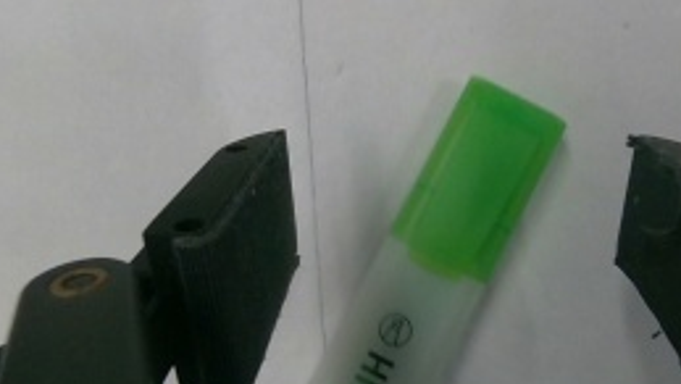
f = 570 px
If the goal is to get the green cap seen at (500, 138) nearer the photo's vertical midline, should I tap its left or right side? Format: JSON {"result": "right"}
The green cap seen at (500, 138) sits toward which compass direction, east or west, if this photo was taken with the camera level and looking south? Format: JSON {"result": "west"}
